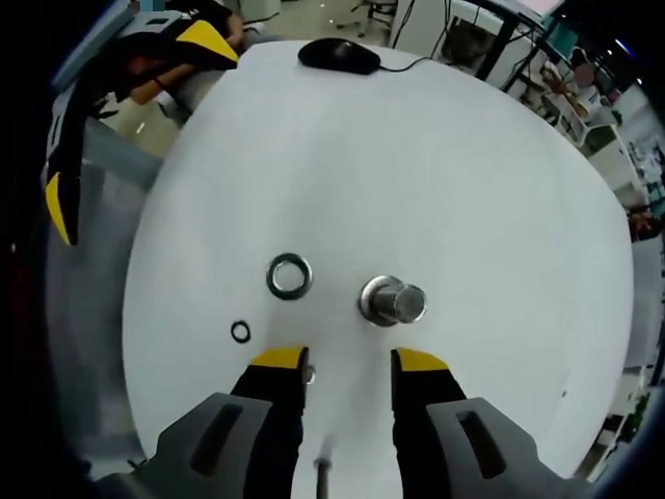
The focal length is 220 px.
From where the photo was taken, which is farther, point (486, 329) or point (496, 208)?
point (496, 208)

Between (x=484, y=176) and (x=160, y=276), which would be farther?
(x=484, y=176)

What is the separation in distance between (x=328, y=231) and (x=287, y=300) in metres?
0.061

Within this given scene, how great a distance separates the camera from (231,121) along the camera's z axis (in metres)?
0.190

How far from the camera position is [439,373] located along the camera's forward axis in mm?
75

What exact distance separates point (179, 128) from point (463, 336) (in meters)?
0.394

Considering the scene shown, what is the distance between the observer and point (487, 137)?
0.648 ft

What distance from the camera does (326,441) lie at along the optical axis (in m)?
0.136

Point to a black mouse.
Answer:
(340, 54)

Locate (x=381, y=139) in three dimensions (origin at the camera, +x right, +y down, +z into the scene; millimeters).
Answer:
(39, -109, 187)

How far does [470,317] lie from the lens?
159 mm

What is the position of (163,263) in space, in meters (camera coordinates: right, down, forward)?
(-0.168, 0.009, 0.159)

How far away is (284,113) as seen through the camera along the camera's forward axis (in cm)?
19.1

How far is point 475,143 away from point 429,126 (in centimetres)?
5.9

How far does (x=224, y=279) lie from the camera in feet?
0.522

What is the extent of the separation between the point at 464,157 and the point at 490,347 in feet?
0.621

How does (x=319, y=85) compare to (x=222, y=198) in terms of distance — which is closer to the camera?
(x=222, y=198)

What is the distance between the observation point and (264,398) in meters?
0.064
